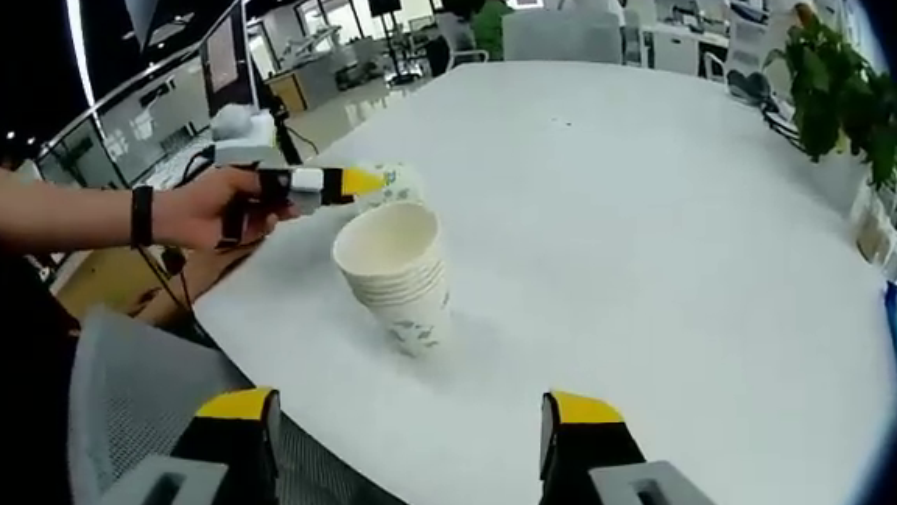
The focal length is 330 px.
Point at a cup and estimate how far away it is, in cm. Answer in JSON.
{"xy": [386, 253], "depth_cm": 24.9}
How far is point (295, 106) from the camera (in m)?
4.309
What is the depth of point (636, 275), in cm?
25.8
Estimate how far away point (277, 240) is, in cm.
47.7
